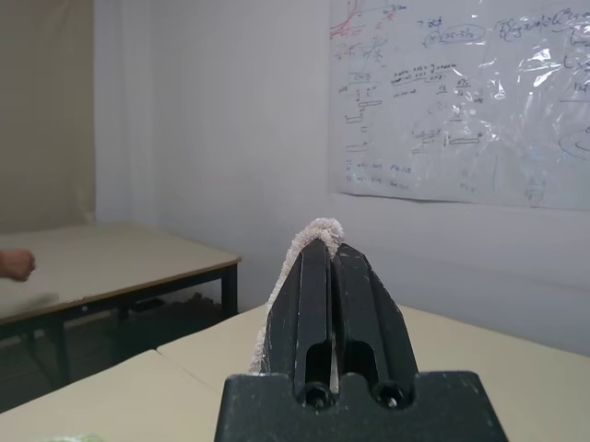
Q: distance between pixel (x=489, y=215) and pixel (x=123, y=78) (m)? Answer: 2.46
What is the distance between the camera and pixel (x=489, y=215) (m)? Answer: 1.18
Is pixel (x=200, y=263) more in the foreground than pixel (x=493, y=73)? Answer: No
